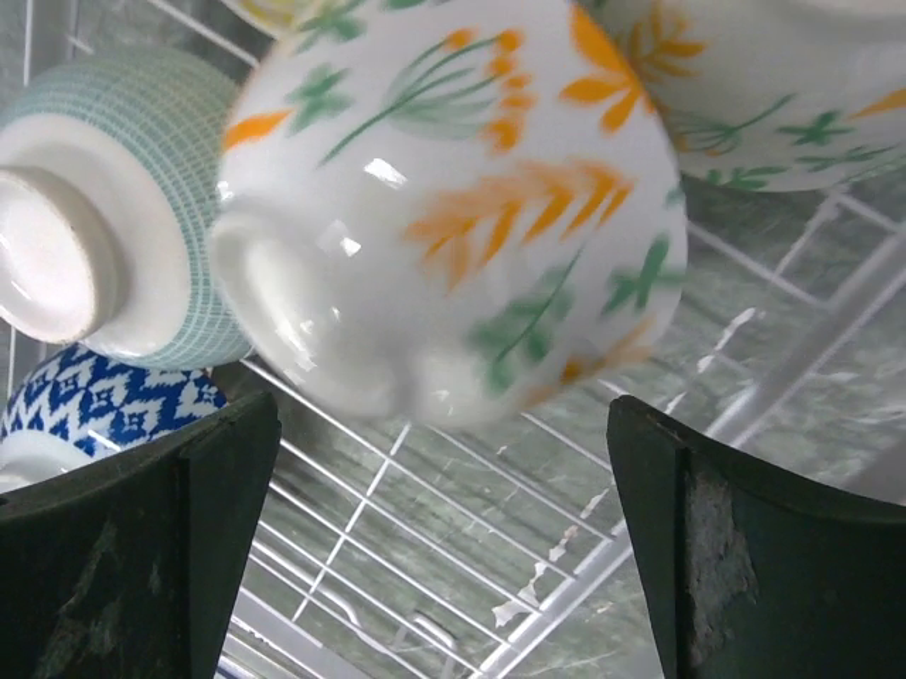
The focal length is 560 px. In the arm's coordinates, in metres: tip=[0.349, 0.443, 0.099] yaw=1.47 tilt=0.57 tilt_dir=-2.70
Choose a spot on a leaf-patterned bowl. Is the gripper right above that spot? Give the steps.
Leaf-patterned bowl: at (442, 246)
Where the gripper would land: (524, 297)
Offset right in the image ≈ 0.010 m, after correcting for the viewing angle (in raw pixels, the point is left of the landing spot)
Offset up in the image ≈ 0.049 m
Image right, in the arm's axes = (cos(yaw), sin(yaw)) = (cos(1.47), sin(1.47)) = (0.101, 0.995)
Image up, in the arm's axes = (-sin(yaw), cos(yaw)) = (-0.995, 0.101)
Move = offset right × image right + offset up × image up = 0.010 × (0.101, 0.995) + 0.049 × (-0.995, 0.101) = (-0.048, 0.015) m
New position = tip + move = (0.349, 0.443) + (-0.048, 0.015) = (0.301, 0.458) m
Length of the move = √((-0.048)² + 0.015²) = 0.050 m
Lined up (within 0.02 m)? 0.050 ≥ 0.02, so no
